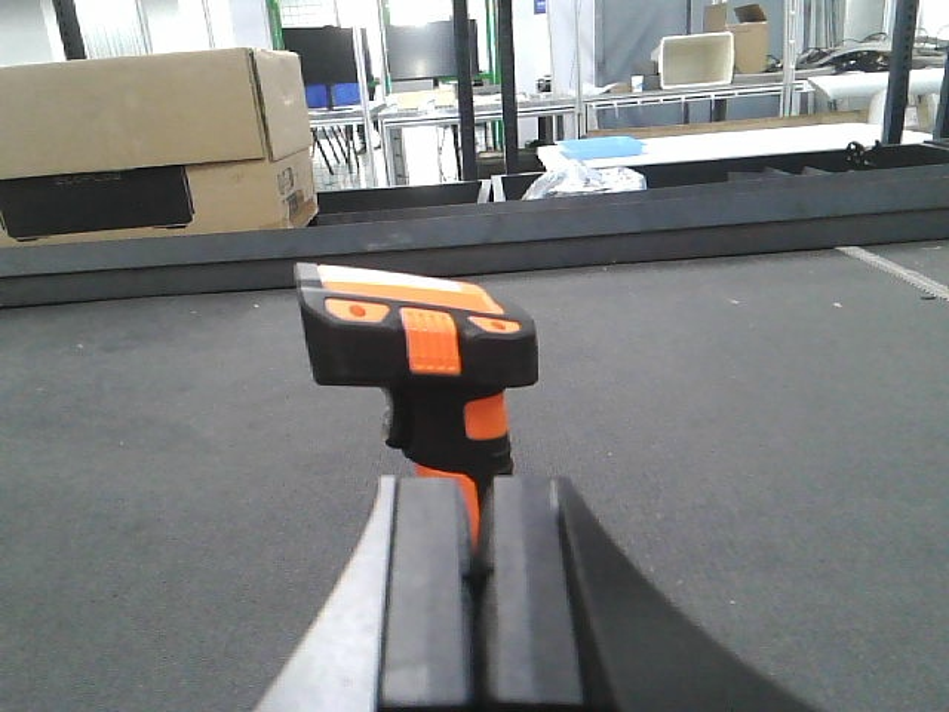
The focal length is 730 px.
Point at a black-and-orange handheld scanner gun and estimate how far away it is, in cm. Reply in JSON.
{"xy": [436, 341], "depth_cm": 28.1}
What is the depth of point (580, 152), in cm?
225.7
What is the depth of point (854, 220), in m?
0.922
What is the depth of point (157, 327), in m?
0.847
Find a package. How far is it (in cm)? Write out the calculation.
Position in the image: (186, 141)
Edge pixels: (145, 57), (159, 234)
Span in pixels = sqrt((159 - 145)^2 + (234 - 57)^2) = 178 px
Actual span ≈ 21.8 cm
Depth = focal length * actual span / span in pixels = 730 * 21.8 / 178 = 89.4 cm
